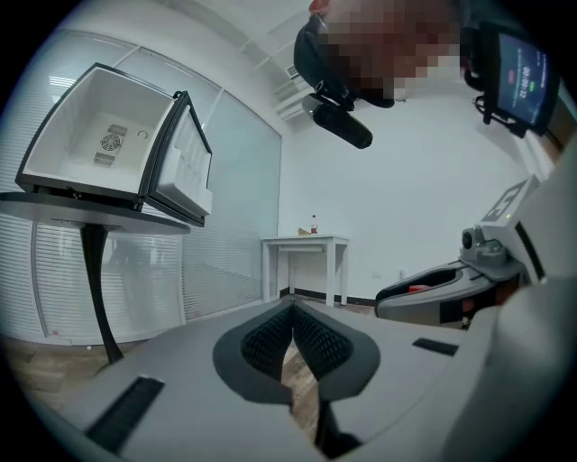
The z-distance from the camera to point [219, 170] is 110.0 cm.
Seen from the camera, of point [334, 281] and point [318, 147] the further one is point [318, 147].
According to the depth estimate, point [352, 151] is 150.3 cm from the camera.
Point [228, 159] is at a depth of 117.3 cm.
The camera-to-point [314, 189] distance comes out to 171.7 cm.
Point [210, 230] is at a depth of 103.4 cm.
